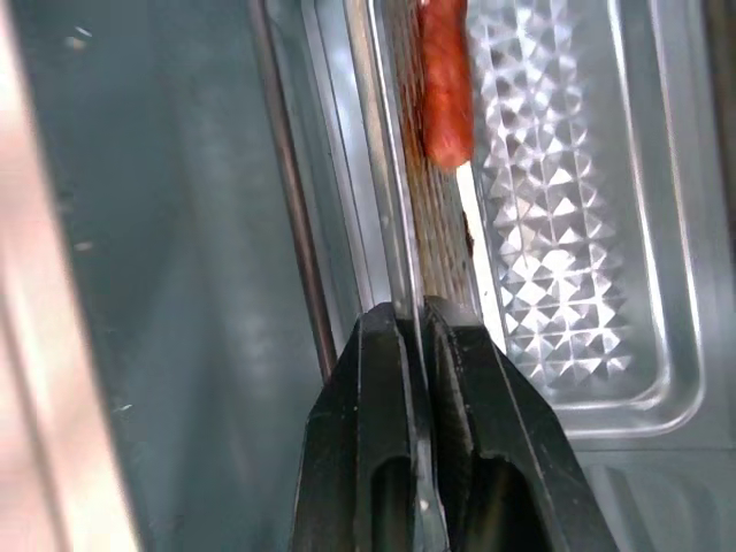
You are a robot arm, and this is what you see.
camera-to-tray located at 403,173 distance	7.8 cm
depth at the surface at 393,398	6.3 cm
the surface at 631,372 camera distance	22.5 cm
closer one (the surface at 322,406, the surface at 599,20)	the surface at 322,406
more distant of the surface at 473,359 / the surface at 542,137	the surface at 542,137
distance from camera to the surface at 598,128	21.9 cm
